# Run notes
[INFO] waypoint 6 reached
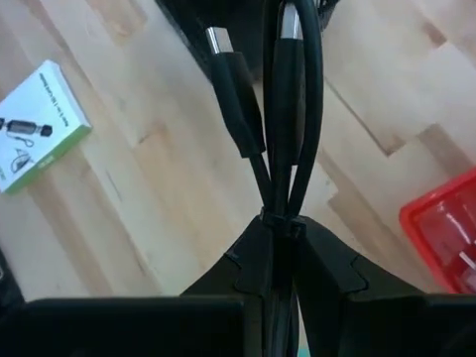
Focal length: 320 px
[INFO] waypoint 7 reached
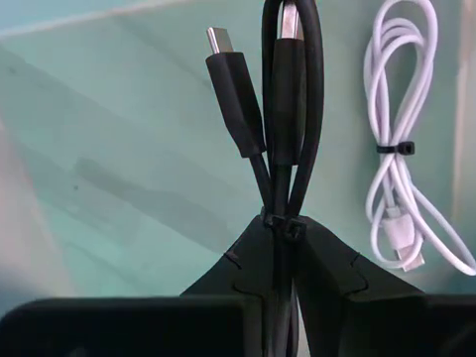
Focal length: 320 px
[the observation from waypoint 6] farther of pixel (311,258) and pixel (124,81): pixel (124,81)
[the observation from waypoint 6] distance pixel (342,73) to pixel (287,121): 18.9 centimeters
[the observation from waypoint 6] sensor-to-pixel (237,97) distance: 9.1 centimeters
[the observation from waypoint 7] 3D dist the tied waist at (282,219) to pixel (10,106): 16.6 centimeters
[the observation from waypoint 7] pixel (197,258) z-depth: 20.3 centimeters
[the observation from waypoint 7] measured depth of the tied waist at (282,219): 9.4 centimeters
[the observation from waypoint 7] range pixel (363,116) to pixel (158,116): 10.6 centimeters
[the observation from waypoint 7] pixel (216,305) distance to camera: 3.5 centimeters
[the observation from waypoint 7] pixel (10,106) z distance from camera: 17.8 centimeters
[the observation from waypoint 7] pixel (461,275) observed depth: 19.0 centimeters
